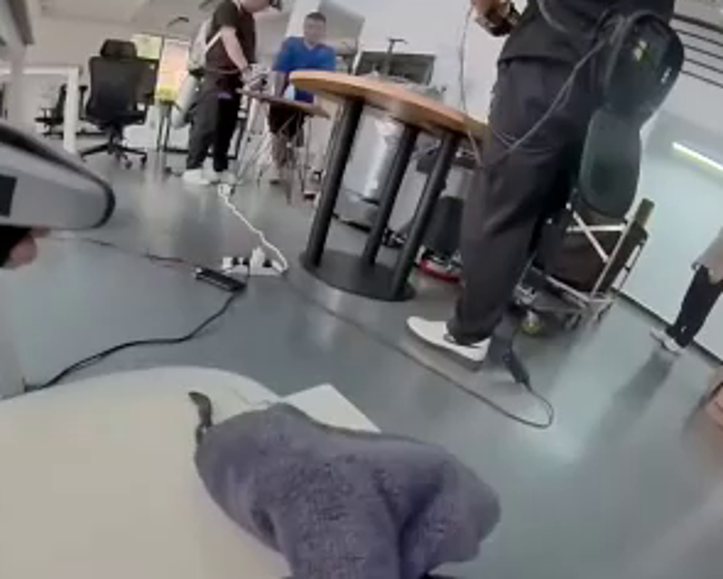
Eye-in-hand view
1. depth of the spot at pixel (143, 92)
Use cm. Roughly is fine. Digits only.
320
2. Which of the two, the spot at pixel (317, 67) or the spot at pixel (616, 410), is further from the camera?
spot at pixel (317, 67)
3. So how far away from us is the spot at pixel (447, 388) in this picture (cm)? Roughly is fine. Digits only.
108
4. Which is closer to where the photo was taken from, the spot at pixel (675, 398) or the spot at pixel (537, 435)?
spot at pixel (537, 435)
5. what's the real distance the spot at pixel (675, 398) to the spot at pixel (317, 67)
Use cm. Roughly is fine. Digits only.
352
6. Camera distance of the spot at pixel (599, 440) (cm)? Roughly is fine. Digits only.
106
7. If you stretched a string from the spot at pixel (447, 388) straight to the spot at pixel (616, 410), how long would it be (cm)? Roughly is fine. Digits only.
87
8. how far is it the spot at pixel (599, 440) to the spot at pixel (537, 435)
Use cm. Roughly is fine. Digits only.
31
